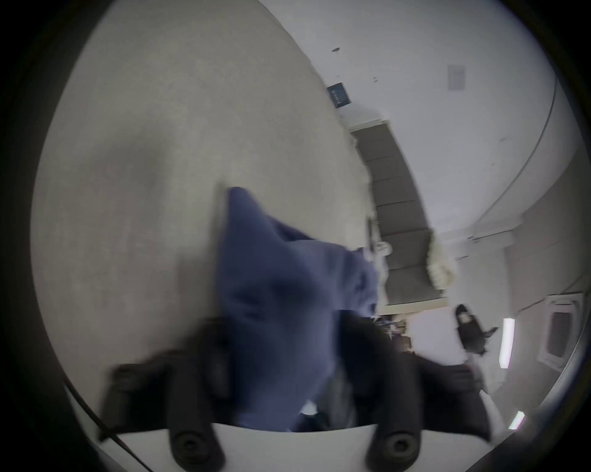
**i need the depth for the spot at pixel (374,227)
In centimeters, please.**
Roughly 73.8 cm.

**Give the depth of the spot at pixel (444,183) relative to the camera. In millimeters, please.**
Roughly 1630 mm.

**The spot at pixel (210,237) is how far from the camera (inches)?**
Roughly 3.8 in.

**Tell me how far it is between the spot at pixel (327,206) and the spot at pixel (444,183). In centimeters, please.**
Roughly 235.7 cm.

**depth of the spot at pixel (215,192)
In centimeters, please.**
Roughly 10.4 cm.

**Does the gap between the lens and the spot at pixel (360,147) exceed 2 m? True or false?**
False.

